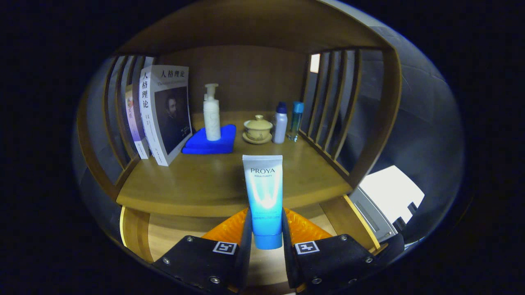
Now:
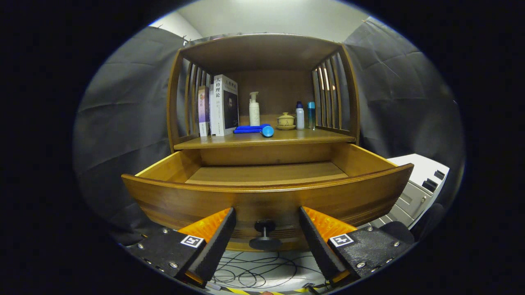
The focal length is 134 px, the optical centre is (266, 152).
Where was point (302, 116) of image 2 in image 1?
[283, 125]
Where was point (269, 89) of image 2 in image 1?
[238, 71]
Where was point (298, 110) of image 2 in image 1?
[279, 116]
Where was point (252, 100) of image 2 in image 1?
[209, 97]
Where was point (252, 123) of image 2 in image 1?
[208, 134]
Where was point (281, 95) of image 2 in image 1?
[256, 84]
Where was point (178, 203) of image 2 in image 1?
out of view
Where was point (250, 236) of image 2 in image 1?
out of view
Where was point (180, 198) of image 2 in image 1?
out of view
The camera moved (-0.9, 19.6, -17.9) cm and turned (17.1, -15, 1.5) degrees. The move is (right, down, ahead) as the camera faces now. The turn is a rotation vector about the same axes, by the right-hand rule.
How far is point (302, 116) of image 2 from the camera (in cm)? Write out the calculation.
Same point in image 1: (283, 125)
Lens distortion: too large to triangulate
Depth ≈ 52.9 cm
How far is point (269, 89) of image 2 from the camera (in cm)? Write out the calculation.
Same point in image 1: (238, 71)
Lens distortion: too large to triangulate
Depth ≈ 60.3 cm
